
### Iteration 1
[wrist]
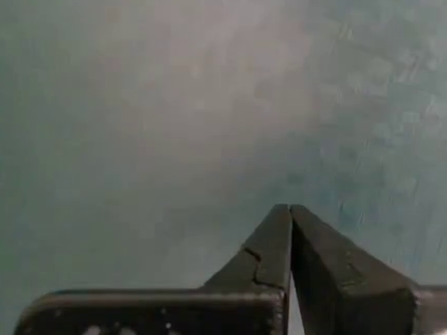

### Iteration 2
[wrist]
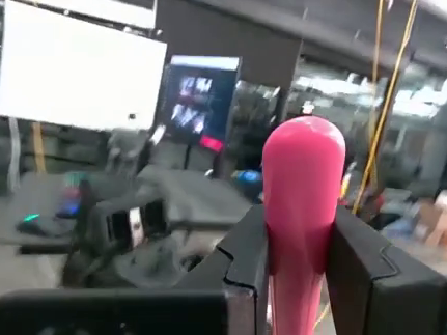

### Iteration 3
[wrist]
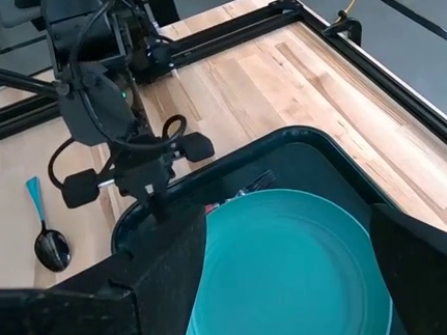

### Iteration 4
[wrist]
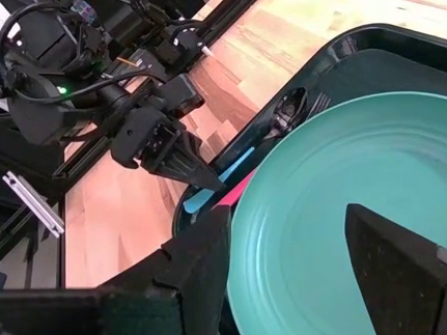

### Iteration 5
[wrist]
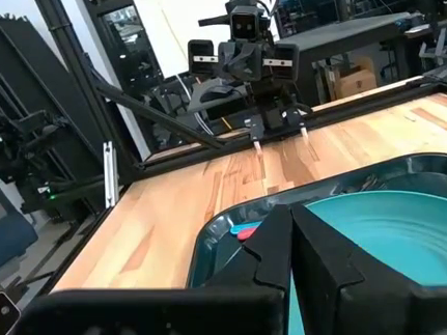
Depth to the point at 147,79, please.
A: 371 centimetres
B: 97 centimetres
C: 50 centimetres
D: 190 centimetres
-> A
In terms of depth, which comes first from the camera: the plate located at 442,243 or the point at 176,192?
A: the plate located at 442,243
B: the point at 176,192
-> A
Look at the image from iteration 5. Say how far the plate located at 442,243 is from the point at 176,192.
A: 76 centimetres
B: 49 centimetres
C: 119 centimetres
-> B
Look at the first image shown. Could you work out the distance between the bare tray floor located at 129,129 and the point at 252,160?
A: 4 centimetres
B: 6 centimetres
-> B
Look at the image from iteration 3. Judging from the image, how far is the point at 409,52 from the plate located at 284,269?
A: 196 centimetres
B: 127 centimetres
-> A
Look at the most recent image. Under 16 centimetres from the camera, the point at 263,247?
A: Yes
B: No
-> A
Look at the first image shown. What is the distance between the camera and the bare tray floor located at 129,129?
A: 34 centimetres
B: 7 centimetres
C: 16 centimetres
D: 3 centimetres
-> C
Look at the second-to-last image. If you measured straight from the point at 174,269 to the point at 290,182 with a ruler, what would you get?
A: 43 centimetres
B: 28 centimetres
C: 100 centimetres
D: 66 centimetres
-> B
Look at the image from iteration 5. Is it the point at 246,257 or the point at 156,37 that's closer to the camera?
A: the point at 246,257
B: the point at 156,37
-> A
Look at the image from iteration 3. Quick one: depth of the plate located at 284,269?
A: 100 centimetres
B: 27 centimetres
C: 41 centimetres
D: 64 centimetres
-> C
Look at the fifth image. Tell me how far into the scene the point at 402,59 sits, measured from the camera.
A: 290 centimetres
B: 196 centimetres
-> A
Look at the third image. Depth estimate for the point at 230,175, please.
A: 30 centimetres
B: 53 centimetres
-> B
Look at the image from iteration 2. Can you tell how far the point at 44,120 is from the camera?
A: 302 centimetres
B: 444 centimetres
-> A
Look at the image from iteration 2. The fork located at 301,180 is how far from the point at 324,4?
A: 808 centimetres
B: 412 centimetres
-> B
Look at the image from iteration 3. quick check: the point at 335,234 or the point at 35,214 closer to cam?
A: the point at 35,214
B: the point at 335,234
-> B
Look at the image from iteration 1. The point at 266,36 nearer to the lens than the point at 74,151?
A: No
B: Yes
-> B
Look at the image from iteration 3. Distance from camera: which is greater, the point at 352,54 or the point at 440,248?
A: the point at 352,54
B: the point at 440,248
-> A
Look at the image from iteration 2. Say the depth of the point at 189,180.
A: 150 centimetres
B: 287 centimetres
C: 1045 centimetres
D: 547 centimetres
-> A
